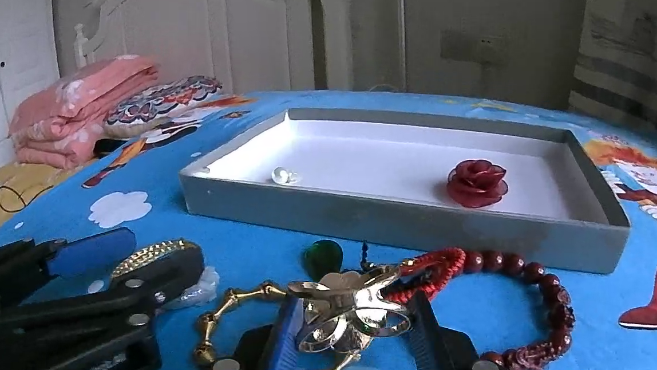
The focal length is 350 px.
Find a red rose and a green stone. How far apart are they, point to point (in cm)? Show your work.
Red rose: pixel (477, 182), depth ≈ 22.6 cm
Green stone: pixel (321, 257), depth ≈ 19.2 cm
Difference in the image plane ≈ 11.0 cm
Depth difference = 22.6 − 19.2 = 3.4 cm
Distance = √(difference in the image plane² + depth difference²) = √(11.0² + 3.4²) = 11.5 cm
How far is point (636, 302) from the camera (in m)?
0.145
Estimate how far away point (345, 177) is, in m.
0.281
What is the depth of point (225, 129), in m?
0.432
